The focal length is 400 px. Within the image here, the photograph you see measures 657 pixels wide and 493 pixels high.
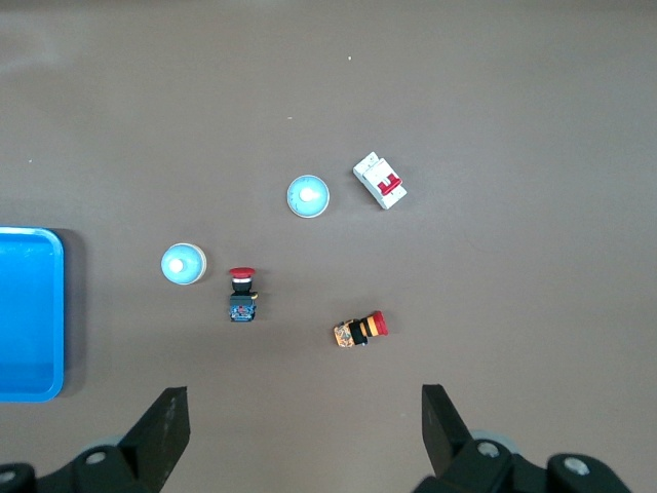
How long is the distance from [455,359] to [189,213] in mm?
471

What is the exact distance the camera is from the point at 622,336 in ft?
2.022

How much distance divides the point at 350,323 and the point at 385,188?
0.678ft

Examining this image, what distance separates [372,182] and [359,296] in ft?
0.587

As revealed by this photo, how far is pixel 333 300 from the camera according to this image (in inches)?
24.19

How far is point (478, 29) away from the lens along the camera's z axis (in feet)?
1.949

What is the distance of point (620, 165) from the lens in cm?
60.3

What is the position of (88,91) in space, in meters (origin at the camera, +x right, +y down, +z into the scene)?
(-0.370, -0.238, 0.600)

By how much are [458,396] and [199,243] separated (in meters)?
0.469

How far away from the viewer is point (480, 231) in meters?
0.609

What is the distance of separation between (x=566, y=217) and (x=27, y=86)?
84.9cm

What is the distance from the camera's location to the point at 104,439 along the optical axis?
62.4 cm

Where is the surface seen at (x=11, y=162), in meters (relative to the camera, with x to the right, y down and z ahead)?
(-0.491, -0.131, 0.605)

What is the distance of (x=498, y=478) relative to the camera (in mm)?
93

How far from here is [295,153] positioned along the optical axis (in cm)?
60.5

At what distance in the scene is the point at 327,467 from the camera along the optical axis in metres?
0.626

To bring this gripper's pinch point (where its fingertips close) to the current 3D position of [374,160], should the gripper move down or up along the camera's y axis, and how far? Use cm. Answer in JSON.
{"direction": "up", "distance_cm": 18.2}

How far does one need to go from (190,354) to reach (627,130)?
2.482 ft

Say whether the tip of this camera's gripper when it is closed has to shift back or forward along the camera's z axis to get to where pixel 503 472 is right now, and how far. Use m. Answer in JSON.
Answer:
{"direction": "back", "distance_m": 0.068}

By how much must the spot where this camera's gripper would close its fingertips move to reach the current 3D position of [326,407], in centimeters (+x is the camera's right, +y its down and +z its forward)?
(0.4, 19.0, 45.8)

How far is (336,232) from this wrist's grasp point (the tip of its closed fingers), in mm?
454

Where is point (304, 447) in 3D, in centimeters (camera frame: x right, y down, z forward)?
(-4.2, 31.5, 62.5)
